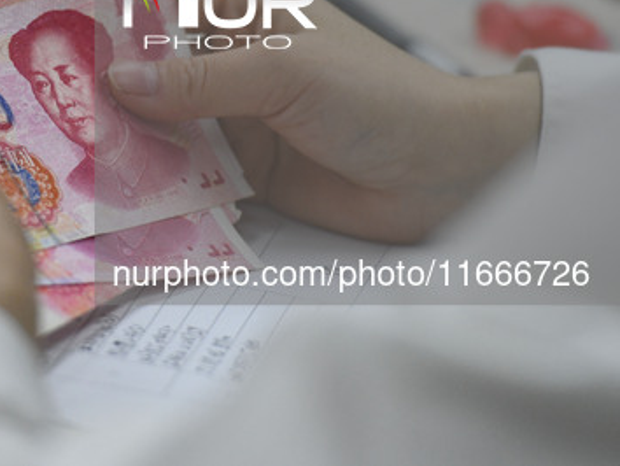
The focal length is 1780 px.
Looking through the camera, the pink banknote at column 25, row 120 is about 62.4 cm away.
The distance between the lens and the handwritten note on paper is 57.3 cm.
